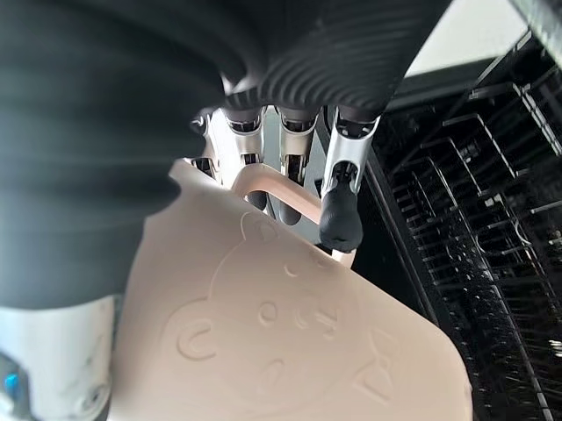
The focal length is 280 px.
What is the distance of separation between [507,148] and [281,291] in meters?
0.38

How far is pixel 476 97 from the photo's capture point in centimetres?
33.1

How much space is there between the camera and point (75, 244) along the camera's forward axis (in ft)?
0.16

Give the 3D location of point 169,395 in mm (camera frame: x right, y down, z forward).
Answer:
(-24, 42, 68)

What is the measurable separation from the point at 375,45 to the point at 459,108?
0.35 m

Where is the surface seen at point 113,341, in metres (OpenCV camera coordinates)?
(-0.037, 0.028, 0.067)

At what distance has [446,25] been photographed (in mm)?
358

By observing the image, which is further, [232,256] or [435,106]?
[435,106]

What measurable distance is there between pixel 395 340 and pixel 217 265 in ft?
0.21

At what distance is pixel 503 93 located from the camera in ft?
1.09

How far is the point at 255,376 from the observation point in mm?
73

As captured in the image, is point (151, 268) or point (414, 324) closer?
point (151, 268)

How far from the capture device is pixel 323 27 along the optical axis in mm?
55

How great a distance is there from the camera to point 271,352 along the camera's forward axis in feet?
0.25

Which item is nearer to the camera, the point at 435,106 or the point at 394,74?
the point at 394,74

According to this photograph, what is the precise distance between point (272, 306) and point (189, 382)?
0.03m

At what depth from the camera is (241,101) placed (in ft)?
0.26
